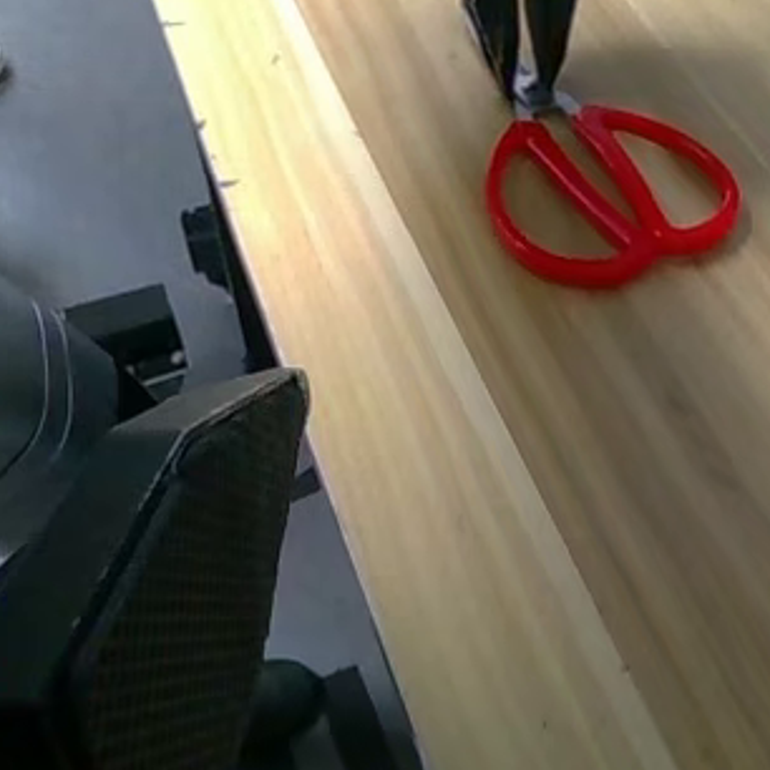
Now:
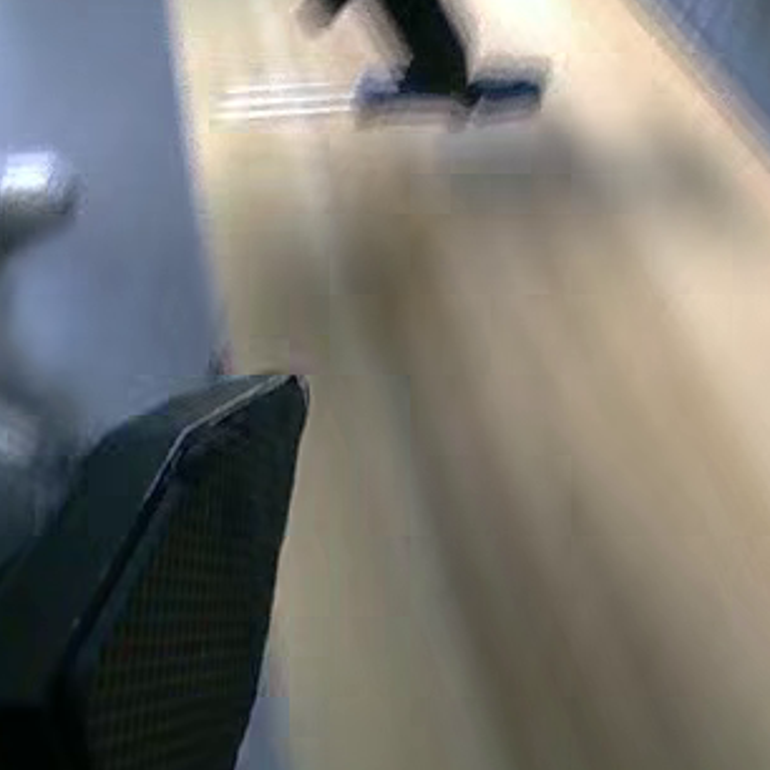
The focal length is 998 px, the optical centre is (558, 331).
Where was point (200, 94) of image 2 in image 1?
out of view
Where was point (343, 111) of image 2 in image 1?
out of view
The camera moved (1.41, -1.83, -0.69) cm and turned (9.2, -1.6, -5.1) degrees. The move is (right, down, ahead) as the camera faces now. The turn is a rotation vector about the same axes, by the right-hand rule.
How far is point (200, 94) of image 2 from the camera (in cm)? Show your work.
Same point in image 1: out of view, so can't triangulate
Estimated depth ≈ 49.6 cm
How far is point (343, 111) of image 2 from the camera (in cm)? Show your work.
Same point in image 1: out of view, so can't triangulate
Estimated depth ≈ 49.7 cm
